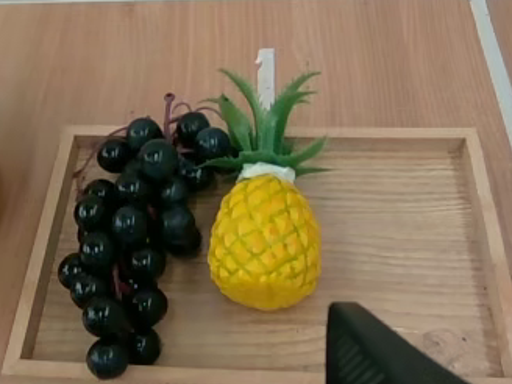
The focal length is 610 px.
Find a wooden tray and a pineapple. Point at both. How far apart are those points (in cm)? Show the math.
Wooden tray: pixel (403, 208), depth ≈ 36.0 cm
Pineapple: pixel (264, 259), depth ≈ 28.6 cm
Offset in the image plane ≈ 8.9 cm
Depth offset = 36.0 - 28.6 = 7.4 cm
Straight-line distance = √(offset in the image plane² + depth offset²) = √(8.9² + 7.4²) = 11.6 cm
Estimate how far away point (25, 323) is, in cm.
32.0
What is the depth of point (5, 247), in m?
0.374
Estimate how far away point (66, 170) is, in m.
0.376
